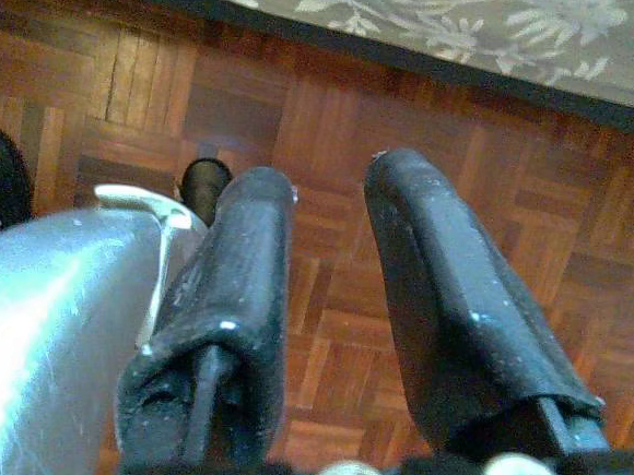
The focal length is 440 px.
what depth is pixel column 625, row 45 at
Answer in millimetres. Digits only.
364
What depth would a depth sensor at the camera report for pixel column 307, row 351? Answer in millimetres. Digits only.
758
Along the viewing direction, how far away is pixel column 457, row 111? Answer in millimetres. Digits only.
678
pixel column 599, row 308 further from lens than pixel column 509, row 55
yes
What's the length of the vector from pixel column 509, row 55 to pixel column 457, row 111? Answer in millimetres. Digits only.
265
camera distance: pixel column 332, row 384 less than pixel column 122, row 119?
no
